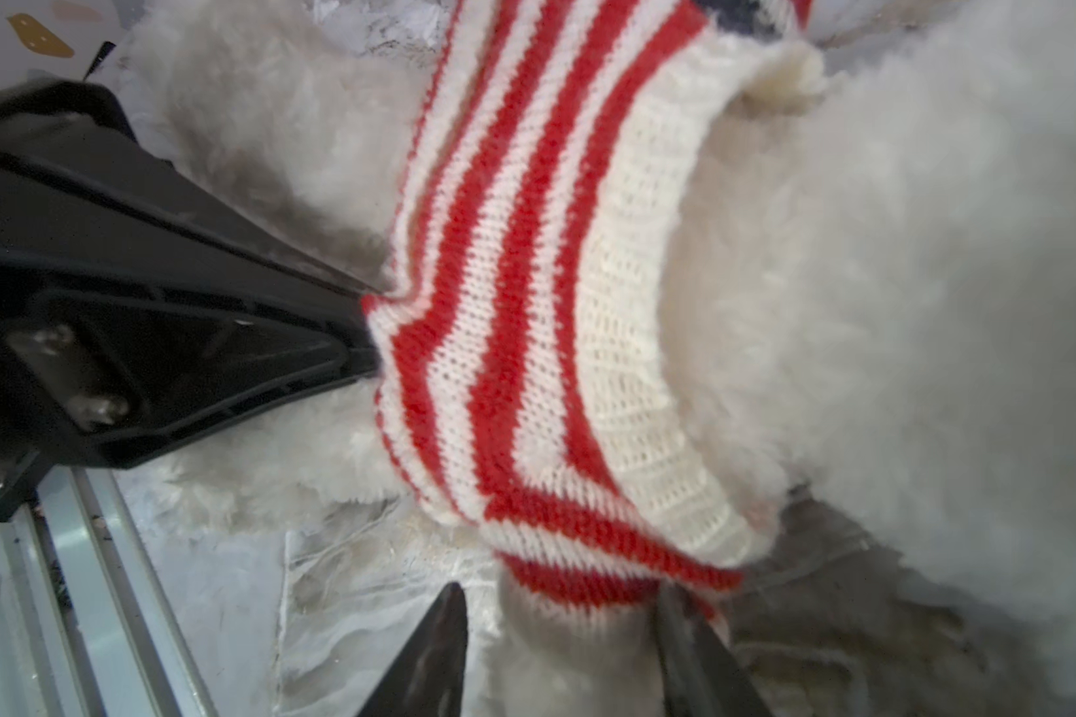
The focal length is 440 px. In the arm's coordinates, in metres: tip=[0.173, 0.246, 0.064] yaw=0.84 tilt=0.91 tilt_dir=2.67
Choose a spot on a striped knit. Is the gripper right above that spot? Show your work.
Striped knit: at (595, 61)
Where the gripper would land: (556, 604)
Error right in the picture: about 0.023 m
Error up in the picture: about 0.089 m
Picture right, in the arm's axes = (cos(yaw), sin(yaw)) = (cos(0.84), sin(0.84)) = (0.667, 0.745)
Picture up, in the arm's axes = (-sin(yaw), cos(yaw)) = (-0.745, 0.667)
Move = error right * picture right + error up * picture up = 0.023 * (0.667, 0.745) + 0.089 * (-0.745, 0.667) = (-0.051, 0.076) m
New position = tip + move = (0.173, 0.246) + (-0.051, 0.076) = (0.122, 0.322) m
Length of the move = sqrt((-0.051)^2 + 0.076^2) = 0.092 m
Lined up (within 0.02 m)? 0.092 >= 0.02, so no
